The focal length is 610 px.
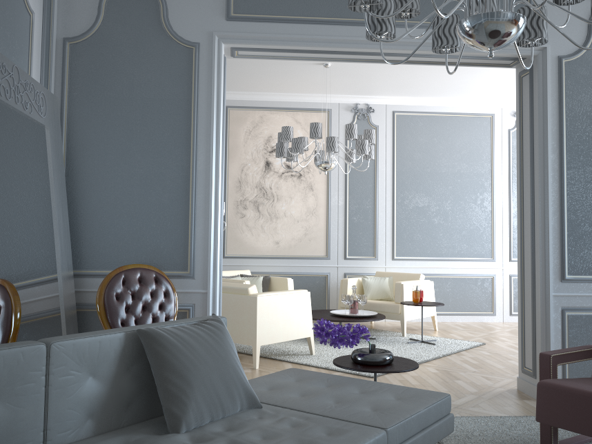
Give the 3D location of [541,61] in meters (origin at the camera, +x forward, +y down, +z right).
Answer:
(3.94, -1.03, 1.58)

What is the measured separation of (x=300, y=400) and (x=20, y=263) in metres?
1.39

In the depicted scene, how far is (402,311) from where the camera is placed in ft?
20.7

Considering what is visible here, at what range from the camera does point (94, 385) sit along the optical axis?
6.30ft

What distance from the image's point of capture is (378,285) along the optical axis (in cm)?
686

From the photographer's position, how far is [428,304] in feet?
19.2

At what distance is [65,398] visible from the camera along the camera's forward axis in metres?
1.83

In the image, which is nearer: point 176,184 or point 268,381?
point 268,381

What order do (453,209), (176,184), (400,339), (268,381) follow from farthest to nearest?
(453,209) → (400,339) → (176,184) → (268,381)

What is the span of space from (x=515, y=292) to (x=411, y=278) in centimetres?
163

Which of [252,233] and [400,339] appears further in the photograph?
[252,233]

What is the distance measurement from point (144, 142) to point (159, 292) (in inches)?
36.2

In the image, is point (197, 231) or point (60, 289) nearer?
point (60, 289)

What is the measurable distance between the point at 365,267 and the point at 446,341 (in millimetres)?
1691

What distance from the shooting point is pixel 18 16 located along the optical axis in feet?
9.81

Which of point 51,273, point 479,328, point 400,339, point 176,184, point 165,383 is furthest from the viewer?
point 479,328

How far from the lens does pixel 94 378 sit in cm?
192

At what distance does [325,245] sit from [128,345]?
549 cm

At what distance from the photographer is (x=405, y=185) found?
755 centimetres

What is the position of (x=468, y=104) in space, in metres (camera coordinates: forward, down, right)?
(7.64, -1.47, 2.15)

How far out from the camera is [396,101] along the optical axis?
755cm

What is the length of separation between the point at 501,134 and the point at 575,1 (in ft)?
18.0

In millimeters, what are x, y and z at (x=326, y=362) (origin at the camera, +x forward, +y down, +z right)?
(4865, 1109, 240)
